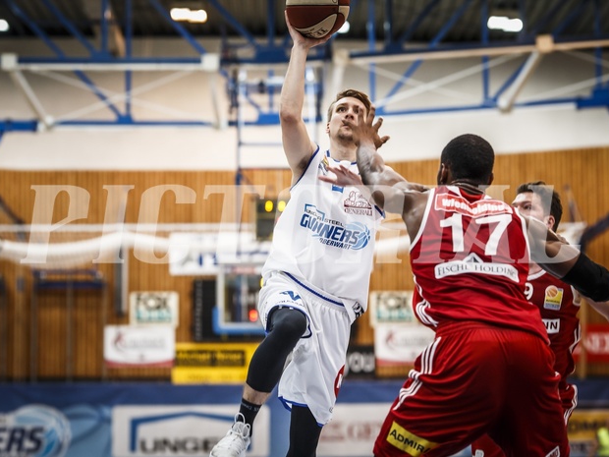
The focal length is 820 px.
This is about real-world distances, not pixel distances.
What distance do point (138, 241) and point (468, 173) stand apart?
14494 mm

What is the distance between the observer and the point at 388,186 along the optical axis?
177 inches

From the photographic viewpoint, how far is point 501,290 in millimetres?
4267

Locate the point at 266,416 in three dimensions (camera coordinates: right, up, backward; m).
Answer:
(-0.67, -3.31, -14.55)

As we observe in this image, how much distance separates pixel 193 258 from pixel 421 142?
6164 mm

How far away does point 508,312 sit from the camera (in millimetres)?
4173

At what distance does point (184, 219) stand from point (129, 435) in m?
6.55

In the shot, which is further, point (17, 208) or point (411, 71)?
point (17, 208)

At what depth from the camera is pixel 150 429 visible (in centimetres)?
1457

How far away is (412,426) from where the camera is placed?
413 centimetres

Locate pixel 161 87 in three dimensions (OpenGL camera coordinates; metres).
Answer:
(-3.51, 3.45, -20.25)

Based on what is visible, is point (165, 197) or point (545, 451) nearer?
point (545, 451)

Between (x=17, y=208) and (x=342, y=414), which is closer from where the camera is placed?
(x=342, y=414)

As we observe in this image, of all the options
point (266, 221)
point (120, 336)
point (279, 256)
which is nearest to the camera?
point (279, 256)

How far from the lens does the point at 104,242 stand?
59.9 feet

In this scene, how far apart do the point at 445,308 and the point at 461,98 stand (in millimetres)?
16153

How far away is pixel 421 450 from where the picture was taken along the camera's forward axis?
13.5 feet

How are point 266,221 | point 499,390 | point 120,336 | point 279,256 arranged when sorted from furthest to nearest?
point 120,336, point 266,221, point 279,256, point 499,390

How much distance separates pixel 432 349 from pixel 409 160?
51.9 feet

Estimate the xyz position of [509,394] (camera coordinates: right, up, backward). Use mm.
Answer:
(1006, -816, -4048)

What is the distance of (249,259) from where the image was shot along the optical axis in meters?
14.1

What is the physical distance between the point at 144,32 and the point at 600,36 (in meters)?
11.7

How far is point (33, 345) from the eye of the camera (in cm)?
1916
